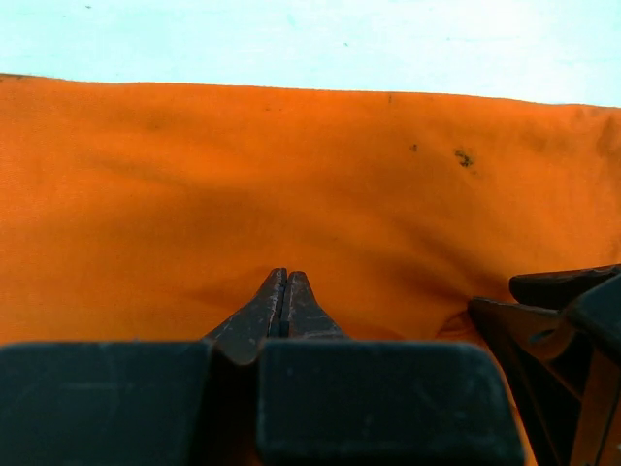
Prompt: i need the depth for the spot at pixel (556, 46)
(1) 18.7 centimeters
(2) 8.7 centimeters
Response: 1

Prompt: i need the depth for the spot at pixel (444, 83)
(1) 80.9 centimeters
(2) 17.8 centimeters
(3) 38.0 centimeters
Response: 2

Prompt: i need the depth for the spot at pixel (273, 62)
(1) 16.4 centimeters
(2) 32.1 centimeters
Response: 1

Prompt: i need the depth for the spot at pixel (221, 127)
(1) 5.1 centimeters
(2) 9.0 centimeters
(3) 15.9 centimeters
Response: 3

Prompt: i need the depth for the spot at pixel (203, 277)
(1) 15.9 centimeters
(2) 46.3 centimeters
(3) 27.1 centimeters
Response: 1

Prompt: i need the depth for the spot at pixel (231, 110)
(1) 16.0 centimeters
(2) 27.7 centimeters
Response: 1

